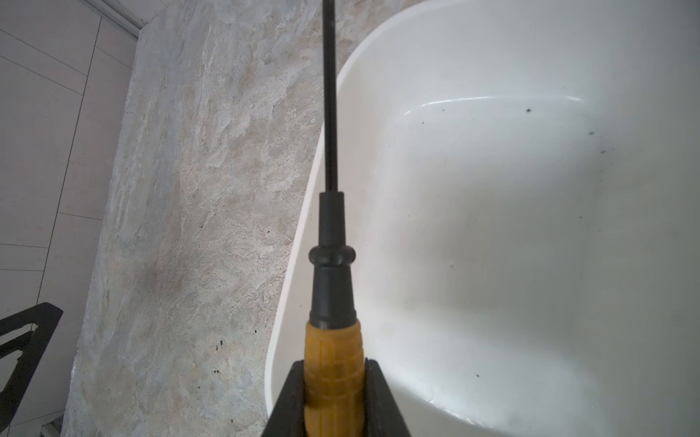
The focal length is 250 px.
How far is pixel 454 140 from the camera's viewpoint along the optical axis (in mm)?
170

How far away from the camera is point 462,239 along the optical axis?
0.160 meters

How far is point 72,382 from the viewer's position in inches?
17.56

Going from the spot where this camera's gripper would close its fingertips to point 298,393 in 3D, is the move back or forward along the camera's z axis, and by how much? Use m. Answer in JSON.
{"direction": "back", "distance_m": 0.020}

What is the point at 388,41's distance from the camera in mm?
143

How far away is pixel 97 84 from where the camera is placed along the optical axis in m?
0.492

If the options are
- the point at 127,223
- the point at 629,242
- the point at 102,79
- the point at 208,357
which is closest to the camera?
the point at 629,242

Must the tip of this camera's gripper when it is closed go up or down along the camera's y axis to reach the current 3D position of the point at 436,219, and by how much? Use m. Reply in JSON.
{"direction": "up", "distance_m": 0.056}

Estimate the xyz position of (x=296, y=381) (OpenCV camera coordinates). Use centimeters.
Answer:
(-1.4, 4.7, 8.0)

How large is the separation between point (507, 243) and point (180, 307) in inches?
13.55

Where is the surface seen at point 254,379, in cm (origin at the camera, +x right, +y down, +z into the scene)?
(-8.1, 13.3, 23.2)

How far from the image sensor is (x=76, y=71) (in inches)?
18.41

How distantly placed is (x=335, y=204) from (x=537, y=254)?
13.2 centimetres

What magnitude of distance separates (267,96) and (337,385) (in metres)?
0.293

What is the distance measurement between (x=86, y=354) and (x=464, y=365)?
0.569 meters

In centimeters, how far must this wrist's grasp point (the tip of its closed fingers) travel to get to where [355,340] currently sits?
2.7

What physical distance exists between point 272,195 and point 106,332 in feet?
1.215

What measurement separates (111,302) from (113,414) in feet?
0.491

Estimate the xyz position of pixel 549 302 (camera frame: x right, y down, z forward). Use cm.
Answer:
(11.6, 3.8, 13.6)

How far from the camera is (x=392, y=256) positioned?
18.0 centimetres

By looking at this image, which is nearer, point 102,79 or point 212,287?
point 212,287

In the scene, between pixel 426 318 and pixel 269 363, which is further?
pixel 426 318

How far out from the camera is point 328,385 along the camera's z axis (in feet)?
0.236

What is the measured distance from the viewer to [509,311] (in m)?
0.143

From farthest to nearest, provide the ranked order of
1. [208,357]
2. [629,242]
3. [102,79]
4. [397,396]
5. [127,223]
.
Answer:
[102,79], [127,223], [208,357], [397,396], [629,242]

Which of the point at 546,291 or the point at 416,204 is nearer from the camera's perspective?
the point at 546,291

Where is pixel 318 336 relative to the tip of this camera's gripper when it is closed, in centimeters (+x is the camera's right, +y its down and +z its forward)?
(-0.6, -2.0, -2.0)
